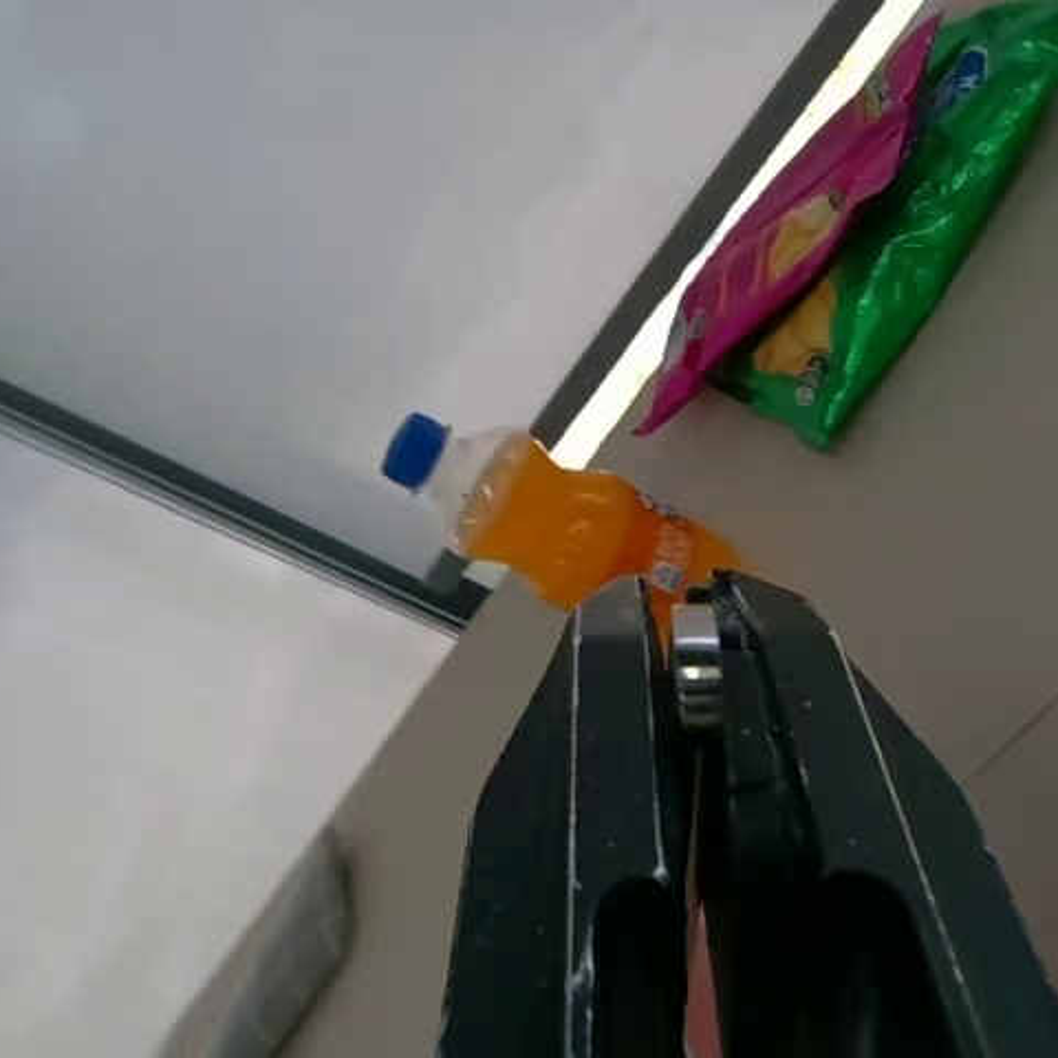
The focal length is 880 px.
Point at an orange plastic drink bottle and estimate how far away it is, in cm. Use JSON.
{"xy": [571, 530], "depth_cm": 33.9}
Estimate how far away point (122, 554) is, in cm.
81.7
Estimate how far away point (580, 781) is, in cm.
6.3
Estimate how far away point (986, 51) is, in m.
0.34
